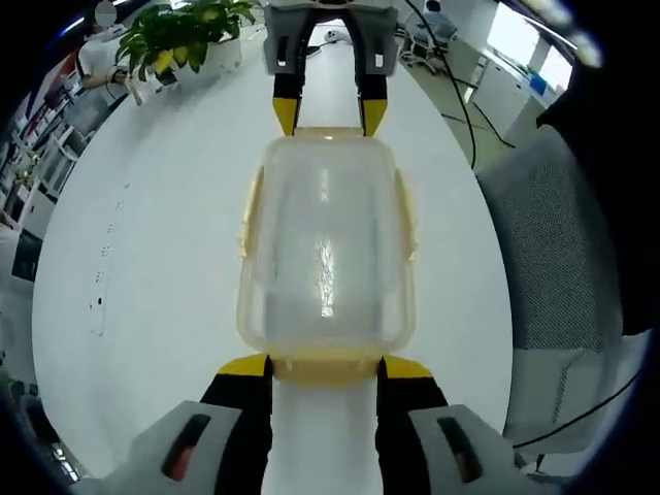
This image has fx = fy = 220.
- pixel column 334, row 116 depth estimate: 30.4cm
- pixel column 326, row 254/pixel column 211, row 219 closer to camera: pixel column 326, row 254
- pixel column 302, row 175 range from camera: 18.5cm
